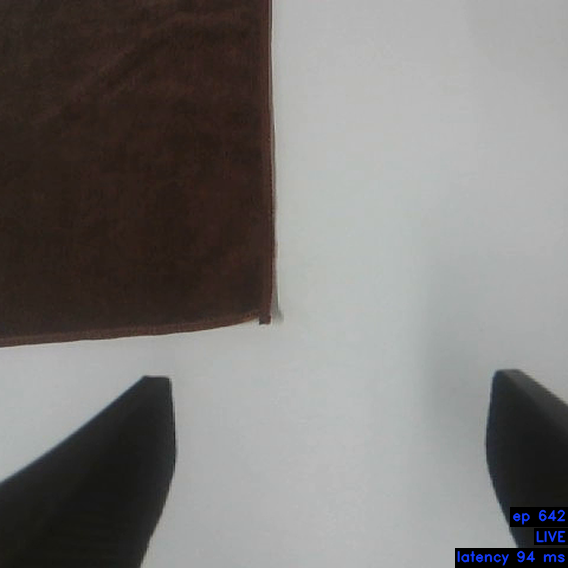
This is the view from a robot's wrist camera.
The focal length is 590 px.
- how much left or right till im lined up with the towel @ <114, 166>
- The left/right displacement of the towel @ <114, 166> relative to the tool tip is 0.113 m to the left.
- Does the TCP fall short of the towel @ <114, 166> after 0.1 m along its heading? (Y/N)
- Y
